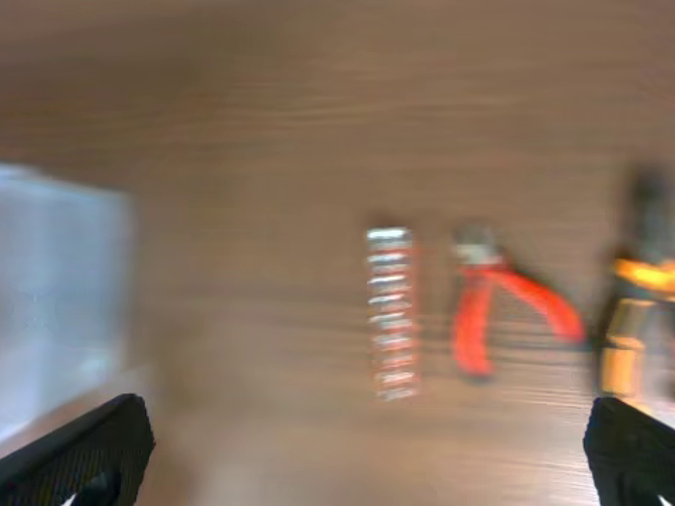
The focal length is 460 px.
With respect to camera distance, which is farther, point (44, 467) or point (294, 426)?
point (294, 426)

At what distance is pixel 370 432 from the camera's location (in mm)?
339

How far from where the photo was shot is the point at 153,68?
0.378 meters

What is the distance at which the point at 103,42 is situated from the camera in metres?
0.391

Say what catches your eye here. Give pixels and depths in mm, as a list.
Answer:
- bit strip (393, 312): 328 mm
- container (14, 294): 440 mm

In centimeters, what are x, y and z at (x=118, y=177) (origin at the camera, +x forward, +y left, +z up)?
(39.4, 18.4, 6.3)

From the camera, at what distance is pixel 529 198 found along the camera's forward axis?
11.64 inches

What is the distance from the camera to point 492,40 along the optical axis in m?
0.297

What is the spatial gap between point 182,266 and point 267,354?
0.333ft

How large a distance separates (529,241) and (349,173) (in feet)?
0.439

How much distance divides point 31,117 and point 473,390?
44.0 cm

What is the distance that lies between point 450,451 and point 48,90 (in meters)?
0.449

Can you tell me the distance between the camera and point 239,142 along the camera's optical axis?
358 mm

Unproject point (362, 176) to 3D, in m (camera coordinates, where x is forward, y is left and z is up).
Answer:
(0.330, -0.018, 0.055)

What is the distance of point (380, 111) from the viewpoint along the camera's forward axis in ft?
1.059

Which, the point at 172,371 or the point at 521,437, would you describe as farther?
the point at 172,371

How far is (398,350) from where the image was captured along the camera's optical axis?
329mm

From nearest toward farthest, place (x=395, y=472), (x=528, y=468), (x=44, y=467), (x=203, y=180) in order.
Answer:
(x=44, y=467), (x=528, y=468), (x=395, y=472), (x=203, y=180)
